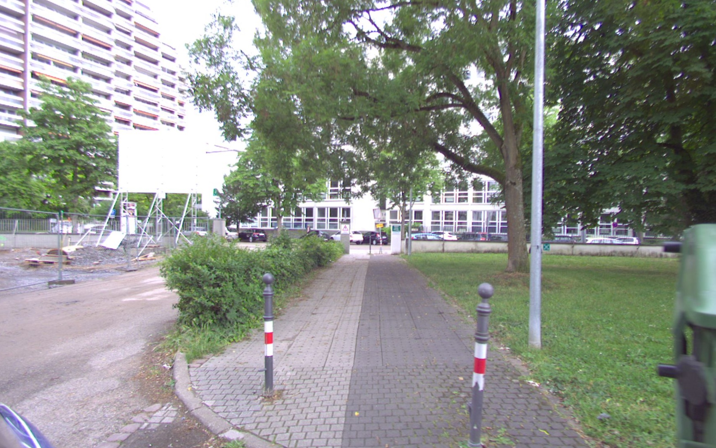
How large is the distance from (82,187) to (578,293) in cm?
3118

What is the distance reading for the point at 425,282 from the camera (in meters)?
9.77

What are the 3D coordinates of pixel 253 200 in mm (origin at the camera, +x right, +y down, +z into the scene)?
(-11754, -2578, 47017)

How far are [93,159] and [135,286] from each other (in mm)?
22695

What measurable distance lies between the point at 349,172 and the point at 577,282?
9851 millimetres

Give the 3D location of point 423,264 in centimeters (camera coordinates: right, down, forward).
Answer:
(230, 137, 1446)

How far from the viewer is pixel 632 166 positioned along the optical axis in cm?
1256

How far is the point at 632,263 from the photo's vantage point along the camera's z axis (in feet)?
57.4

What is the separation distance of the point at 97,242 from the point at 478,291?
21114 mm

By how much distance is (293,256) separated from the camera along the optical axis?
9.55m

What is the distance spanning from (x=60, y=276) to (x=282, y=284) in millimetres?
7480

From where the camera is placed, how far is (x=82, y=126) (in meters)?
29.3

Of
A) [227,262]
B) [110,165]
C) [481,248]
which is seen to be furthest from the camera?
[110,165]

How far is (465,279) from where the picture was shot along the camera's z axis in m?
9.90

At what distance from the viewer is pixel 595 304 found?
6872 mm

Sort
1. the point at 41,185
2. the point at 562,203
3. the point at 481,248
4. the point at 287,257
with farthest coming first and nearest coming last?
the point at 41,185 > the point at 481,248 > the point at 562,203 > the point at 287,257

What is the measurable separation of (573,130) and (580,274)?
599 cm

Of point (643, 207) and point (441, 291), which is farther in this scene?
point (643, 207)

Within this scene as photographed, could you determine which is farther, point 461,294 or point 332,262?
point 332,262

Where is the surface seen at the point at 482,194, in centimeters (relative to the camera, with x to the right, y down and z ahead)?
(1712, -385, 5706)

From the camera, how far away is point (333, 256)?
18.3 meters

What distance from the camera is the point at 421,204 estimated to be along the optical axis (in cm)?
5507

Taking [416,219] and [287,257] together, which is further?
[416,219]
